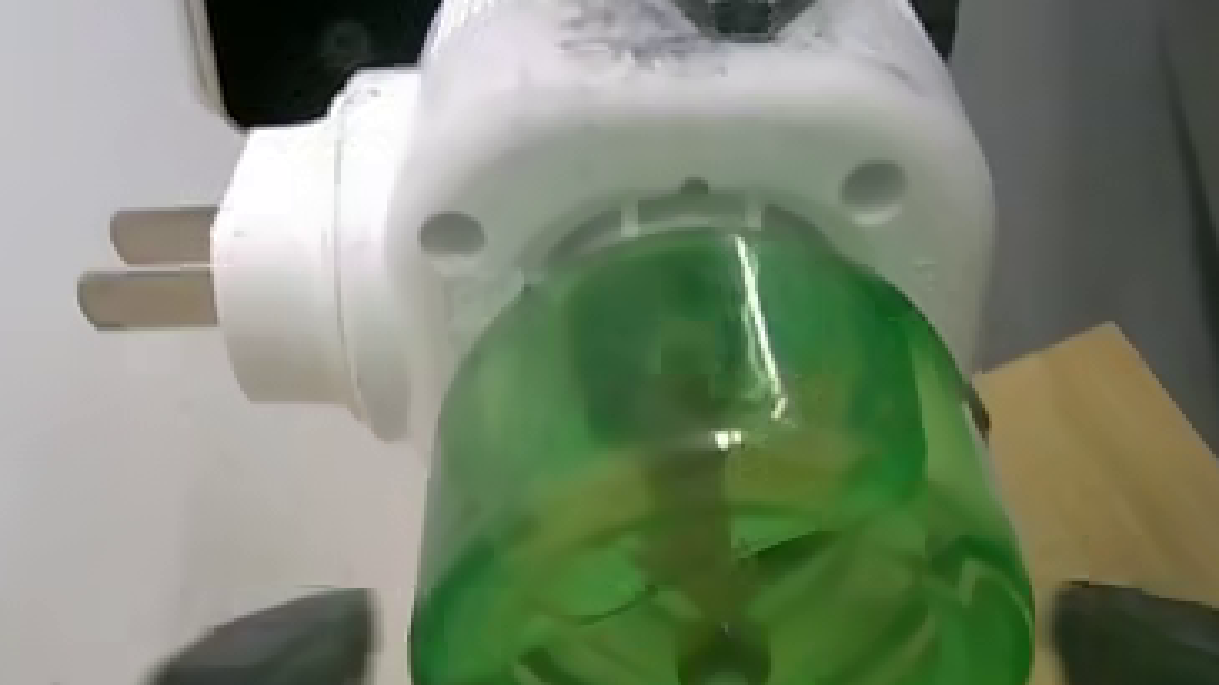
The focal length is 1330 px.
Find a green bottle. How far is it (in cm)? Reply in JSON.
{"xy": [723, 593], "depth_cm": 9.0}
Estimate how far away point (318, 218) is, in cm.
11.8
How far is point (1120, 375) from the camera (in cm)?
53.2
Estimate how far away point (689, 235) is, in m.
0.100
